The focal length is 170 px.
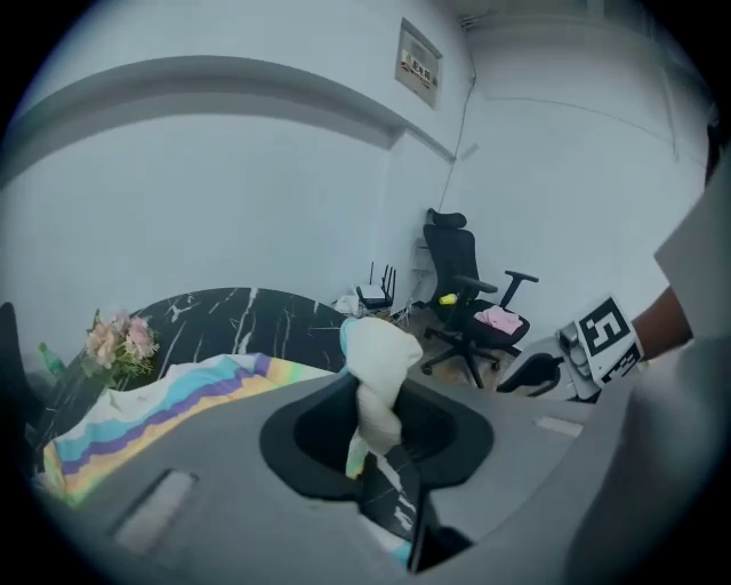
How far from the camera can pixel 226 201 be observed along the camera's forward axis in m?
0.53

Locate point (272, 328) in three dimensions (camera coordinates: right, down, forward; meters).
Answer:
(-0.202, 0.086, 0.330)

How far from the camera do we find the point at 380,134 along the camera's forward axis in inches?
32.53

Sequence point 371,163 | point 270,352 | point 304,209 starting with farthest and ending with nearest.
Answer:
point 371,163 → point 304,209 → point 270,352

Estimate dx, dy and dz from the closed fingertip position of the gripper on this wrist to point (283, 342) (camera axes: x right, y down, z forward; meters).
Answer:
(-0.171, 0.052, 0.194)

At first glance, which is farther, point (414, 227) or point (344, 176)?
point (414, 227)

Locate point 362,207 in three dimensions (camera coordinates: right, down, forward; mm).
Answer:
(-36, -487, 990)

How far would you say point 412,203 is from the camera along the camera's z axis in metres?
1.15

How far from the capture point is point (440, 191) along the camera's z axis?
1.25 metres

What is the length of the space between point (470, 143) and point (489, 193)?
18.61 inches

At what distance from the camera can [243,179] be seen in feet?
1.76

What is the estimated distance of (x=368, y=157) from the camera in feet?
2.81

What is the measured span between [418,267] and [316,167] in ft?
3.70

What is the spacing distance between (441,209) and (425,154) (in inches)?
19.94

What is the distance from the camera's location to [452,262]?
117.3 cm

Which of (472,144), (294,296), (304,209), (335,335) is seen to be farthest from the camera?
(472,144)

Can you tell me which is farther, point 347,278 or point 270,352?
point 347,278

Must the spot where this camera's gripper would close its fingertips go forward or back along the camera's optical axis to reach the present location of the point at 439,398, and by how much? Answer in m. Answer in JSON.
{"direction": "back", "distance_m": 0.044}

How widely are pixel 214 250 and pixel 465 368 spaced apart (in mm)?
1647

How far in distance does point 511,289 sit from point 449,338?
590 millimetres

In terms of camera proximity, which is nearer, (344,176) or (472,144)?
(344,176)

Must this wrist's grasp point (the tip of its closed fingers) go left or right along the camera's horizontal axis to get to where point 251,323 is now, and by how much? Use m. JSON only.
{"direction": "left", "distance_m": 0.262}

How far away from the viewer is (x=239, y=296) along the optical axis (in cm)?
40.8

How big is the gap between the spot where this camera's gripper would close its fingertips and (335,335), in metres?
0.25

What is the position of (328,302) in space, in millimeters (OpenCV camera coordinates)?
(-266, 97, 1119)

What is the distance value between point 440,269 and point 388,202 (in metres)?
0.56

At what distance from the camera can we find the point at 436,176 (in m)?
1.16
